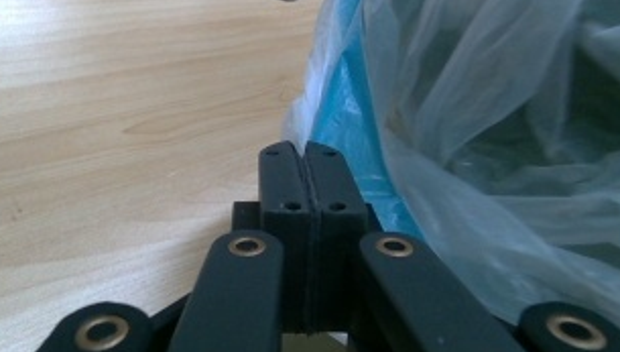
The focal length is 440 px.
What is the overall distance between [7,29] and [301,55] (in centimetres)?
22.0

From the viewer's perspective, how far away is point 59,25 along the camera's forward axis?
27.5 cm

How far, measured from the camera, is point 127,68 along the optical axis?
0.281m

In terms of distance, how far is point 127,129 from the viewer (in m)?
0.253

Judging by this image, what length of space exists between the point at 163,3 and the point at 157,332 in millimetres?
332

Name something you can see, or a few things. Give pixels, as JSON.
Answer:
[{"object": "blue film", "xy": [490, 102]}]

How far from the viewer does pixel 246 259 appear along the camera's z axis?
7.4 cm

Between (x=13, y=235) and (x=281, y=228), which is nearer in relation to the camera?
(x=281, y=228)

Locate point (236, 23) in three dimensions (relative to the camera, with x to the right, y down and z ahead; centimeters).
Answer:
(-6.2, -12.8, 37.0)

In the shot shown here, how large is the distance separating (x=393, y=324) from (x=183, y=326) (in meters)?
0.031

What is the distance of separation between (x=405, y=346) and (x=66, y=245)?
0.613ft

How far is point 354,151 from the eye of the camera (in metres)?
0.167

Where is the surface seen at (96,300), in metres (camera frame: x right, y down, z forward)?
(-0.097, 0.056, 0.190)

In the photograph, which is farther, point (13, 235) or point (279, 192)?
point (13, 235)

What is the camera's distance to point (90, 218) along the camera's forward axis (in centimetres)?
21.1

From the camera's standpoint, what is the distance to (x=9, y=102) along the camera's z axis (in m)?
0.225

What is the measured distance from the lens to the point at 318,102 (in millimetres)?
155

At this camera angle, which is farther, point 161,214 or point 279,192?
point 161,214
